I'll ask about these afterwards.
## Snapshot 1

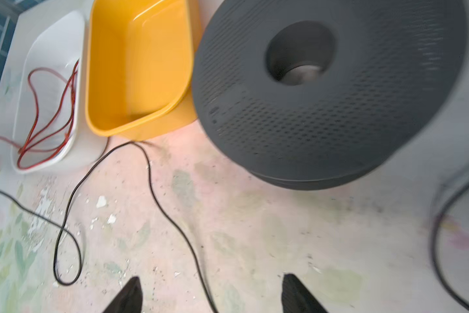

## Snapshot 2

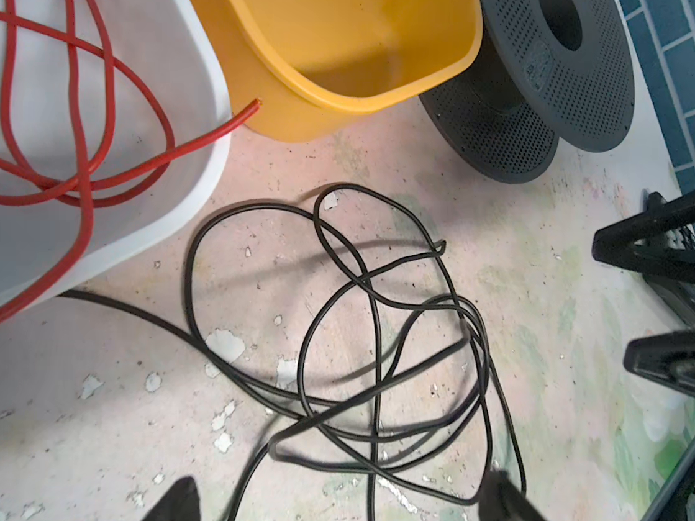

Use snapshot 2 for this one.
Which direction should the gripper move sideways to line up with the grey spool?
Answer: Right
